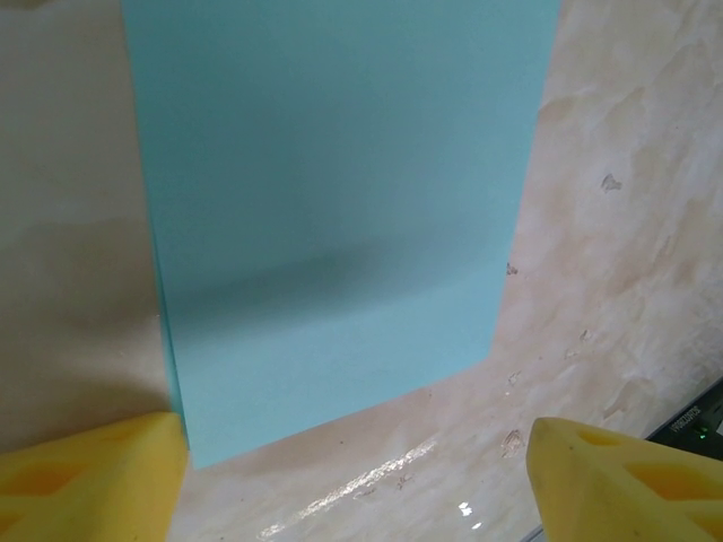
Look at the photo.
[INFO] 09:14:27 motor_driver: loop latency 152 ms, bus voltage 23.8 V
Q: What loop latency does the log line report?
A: 152 ms
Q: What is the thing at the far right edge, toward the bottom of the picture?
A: It is part of a black object with pale lettering and a small green spot on it.
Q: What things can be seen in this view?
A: Blue-green paper, two yellow gripper fingers, a mottled beige surface and part of a black object with lettering.
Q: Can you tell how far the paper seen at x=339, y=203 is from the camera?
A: 3.7 inches
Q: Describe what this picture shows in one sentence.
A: A close view from a gripper with yellow fingers shows light blue-green paper lying on a shiny, beige, marble-patterned surface, with part of a black object at the right edge.
